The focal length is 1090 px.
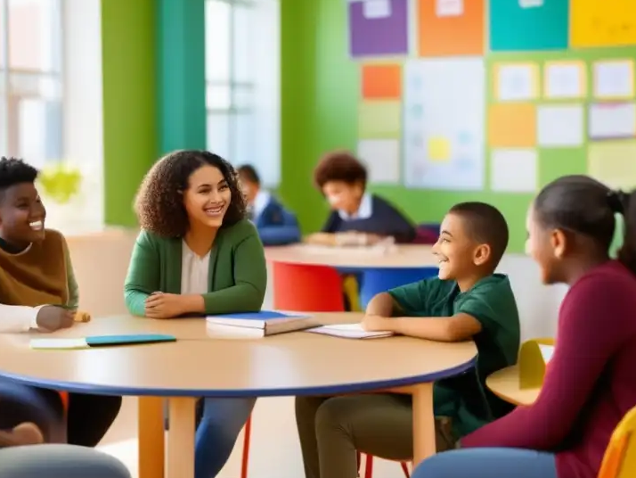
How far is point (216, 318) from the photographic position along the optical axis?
2906mm

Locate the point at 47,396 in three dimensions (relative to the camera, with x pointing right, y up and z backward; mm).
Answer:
(-718, -418, -2864)

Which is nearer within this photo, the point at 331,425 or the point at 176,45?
the point at 331,425

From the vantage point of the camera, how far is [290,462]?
4.03 meters

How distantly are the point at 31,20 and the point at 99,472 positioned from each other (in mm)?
4223

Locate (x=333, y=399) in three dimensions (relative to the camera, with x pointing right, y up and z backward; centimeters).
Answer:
(4, -40, -272)

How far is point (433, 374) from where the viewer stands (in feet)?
7.66

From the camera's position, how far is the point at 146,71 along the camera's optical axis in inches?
249

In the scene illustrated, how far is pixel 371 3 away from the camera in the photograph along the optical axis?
24.6 ft

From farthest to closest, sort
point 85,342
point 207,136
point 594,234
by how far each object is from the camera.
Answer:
point 207,136, point 85,342, point 594,234

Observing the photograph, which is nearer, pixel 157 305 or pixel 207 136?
pixel 157 305

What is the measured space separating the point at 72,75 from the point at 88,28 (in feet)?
0.91

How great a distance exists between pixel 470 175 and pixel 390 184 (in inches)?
23.3

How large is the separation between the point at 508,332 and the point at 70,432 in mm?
1232

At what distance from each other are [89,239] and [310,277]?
1575 mm

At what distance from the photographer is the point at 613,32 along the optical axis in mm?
6758

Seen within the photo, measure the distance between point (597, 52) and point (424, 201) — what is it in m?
1.48

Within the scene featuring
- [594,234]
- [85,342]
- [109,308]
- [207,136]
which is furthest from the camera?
[207,136]

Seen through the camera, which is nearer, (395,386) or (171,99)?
(395,386)

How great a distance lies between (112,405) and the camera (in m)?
3.07

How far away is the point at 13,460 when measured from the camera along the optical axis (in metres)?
1.98

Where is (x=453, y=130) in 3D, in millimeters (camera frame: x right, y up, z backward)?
(900, 718, -7299)

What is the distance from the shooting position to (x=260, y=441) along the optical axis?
4.30 m
